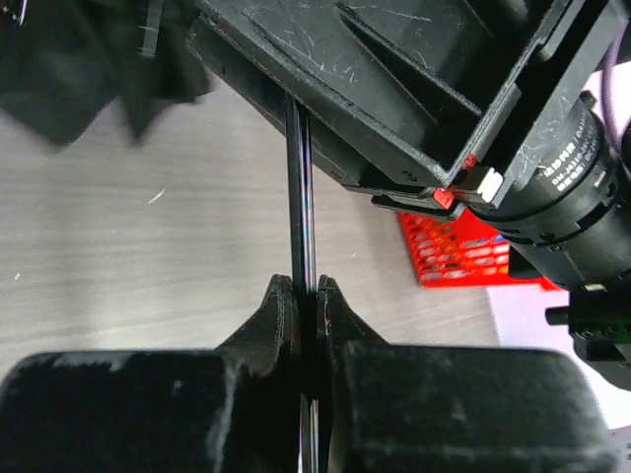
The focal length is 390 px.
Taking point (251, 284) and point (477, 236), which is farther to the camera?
point (477, 236)

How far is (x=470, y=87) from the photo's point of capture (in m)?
0.11

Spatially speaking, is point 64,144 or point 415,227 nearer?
point 64,144

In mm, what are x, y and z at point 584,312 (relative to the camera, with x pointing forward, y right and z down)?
(183, 128, 36)

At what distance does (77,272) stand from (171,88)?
10.31 inches

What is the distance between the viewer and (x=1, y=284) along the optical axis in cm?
35.3

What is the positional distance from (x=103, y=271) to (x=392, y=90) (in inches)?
15.45

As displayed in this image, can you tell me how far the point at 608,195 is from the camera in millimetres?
151

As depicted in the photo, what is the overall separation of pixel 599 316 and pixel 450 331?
570mm

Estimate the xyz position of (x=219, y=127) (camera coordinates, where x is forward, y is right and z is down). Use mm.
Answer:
(535, -134, -154)

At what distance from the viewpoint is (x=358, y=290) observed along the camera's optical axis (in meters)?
0.61

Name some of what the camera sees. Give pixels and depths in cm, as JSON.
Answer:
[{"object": "slim rod", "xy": [300, 186], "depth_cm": 12.2}]

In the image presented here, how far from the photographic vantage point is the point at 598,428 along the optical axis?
3.1 cm

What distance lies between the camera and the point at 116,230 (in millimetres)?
424

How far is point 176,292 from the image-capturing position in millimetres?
445

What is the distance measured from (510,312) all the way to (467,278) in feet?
1.00

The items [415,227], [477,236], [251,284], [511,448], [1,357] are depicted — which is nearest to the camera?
[511,448]

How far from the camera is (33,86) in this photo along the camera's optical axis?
40.9 centimetres
